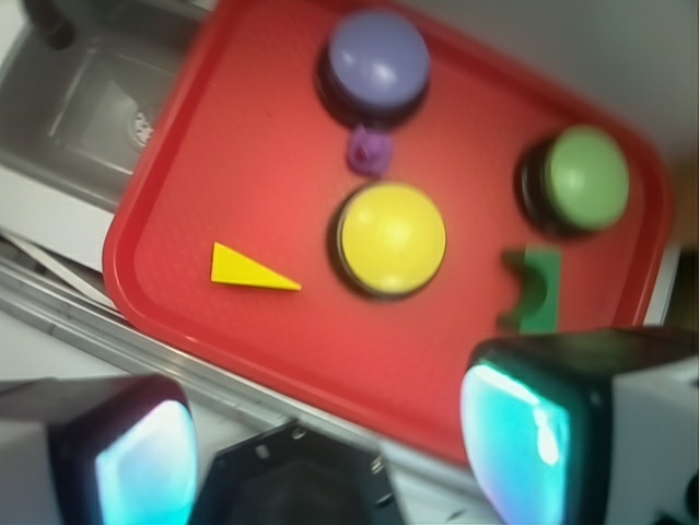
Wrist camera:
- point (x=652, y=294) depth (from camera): 29.3 cm
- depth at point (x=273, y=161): 27.1 cm
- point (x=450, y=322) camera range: 27.5 cm
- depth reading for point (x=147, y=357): 24.9 cm
